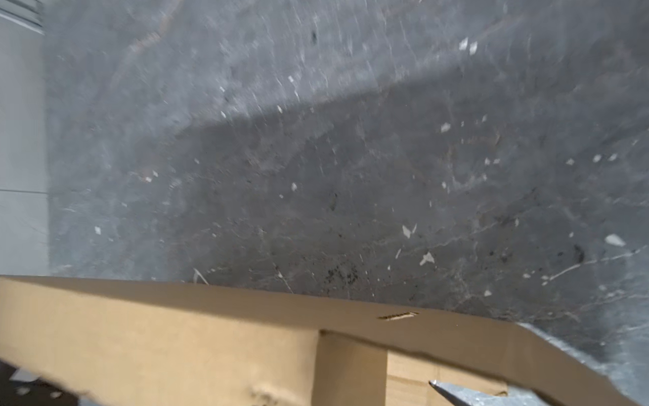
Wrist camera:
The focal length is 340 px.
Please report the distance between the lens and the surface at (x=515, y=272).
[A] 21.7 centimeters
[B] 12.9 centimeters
[A] 21.7 centimeters
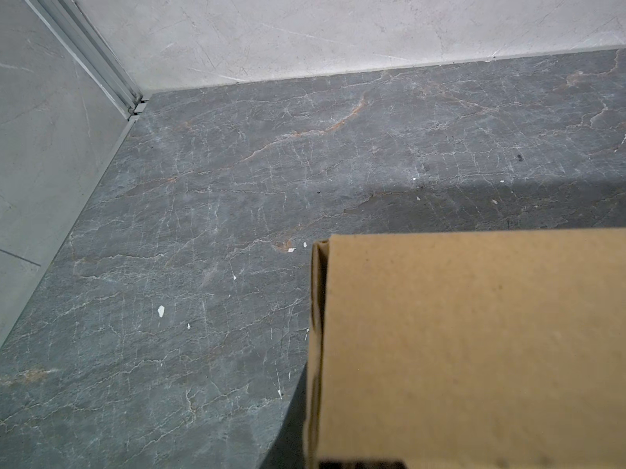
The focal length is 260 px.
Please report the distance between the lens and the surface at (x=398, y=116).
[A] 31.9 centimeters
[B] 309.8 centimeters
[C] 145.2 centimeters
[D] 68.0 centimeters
[A] 31.9 centimeters
